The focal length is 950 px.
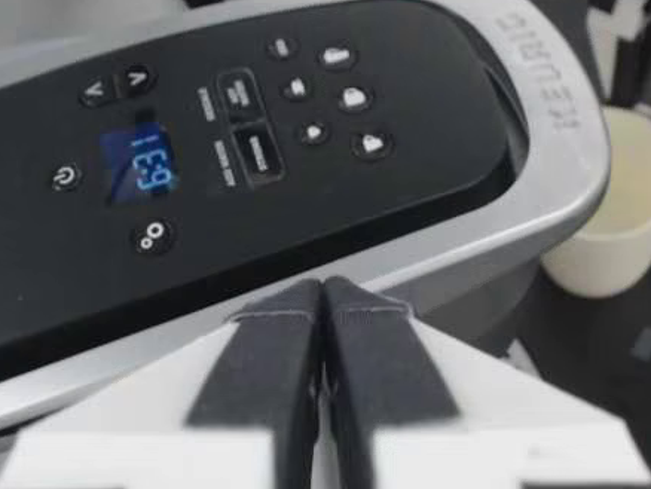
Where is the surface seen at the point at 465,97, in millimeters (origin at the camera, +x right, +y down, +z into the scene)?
(37, -38, 247)

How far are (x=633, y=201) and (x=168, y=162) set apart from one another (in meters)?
0.316

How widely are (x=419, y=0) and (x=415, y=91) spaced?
0.121 ft

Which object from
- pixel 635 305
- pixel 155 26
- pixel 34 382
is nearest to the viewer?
pixel 34 382

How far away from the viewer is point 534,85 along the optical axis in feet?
0.830

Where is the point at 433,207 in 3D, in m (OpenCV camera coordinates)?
(0.026, -0.009, 0.232)

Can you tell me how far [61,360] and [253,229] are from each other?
2.15 inches

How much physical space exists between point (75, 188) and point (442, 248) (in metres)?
0.093

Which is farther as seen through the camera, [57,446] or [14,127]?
[14,127]

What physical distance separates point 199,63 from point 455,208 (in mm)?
81

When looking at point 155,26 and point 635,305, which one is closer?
point 155,26

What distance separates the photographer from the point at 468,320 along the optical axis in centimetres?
26.0

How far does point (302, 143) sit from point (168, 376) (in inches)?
6.41

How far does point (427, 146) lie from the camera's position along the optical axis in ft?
0.785

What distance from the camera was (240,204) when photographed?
23.3 cm

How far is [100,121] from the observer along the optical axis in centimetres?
25.0

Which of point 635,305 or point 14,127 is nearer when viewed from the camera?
point 14,127

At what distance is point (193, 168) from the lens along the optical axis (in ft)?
0.786

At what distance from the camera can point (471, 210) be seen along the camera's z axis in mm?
235

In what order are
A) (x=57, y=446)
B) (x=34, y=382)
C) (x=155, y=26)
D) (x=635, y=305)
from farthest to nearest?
(x=635, y=305)
(x=155, y=26)
(x=34, y=382)
(x=57, y=446)

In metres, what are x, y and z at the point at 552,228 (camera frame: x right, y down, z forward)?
(0.056, -0.004, 0.235)

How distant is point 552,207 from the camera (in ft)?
0.767

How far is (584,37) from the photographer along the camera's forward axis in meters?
0.608
